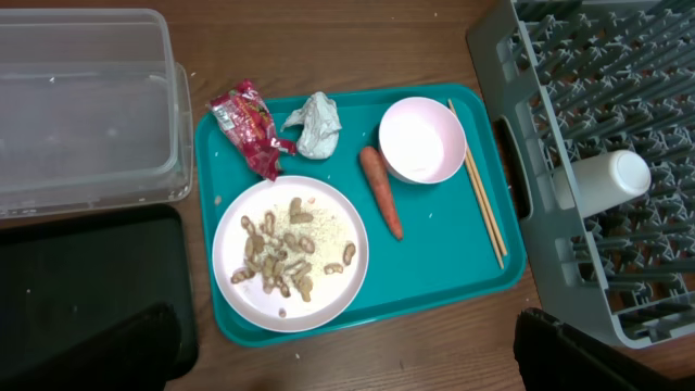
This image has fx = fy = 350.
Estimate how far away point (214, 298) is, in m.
0.410
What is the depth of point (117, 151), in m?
0.433
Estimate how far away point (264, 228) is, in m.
0.434
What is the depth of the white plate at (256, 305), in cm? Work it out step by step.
Physical span ≈ 18.8 cm
Edge pixels: (290, 176), (290, 331)
Span in the image = 331 - 176 = 155 px
Depth = focal length × physical span / span in the image = 350 × 18.8 / 155 = 42.5 cm
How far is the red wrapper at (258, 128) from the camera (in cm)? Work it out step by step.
Physical span ≈ 5.6 cm
Edge pixels: (235, 145), (271, 119)
Span in the image = √((271 - 235)² + (145 - 119)²) = 44 px
Depth = focal length × physical span / span in the image = 350 × 5.6 / 44 = 44.5 cm
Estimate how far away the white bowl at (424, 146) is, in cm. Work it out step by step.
Physical span ≈ 11.7 cm
Edge pixels: (379, 140), (465, 140)
Span in the image = 465 - 379 = 86 px
Depth = focal length × physical span / span in the image = 350 × 11.7 / 86 = 47.6 cm
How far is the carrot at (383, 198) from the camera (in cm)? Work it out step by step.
Physical span ≈ 12.6 cm
Edge pixels: (367, 147), (397, 239)
Span in the image = √((397 - 367)² + (239 - 147)²) = 97 px
Depth = focal length × physical span / span in the image = 350 × 12.6 / 97 = 45.5 cm
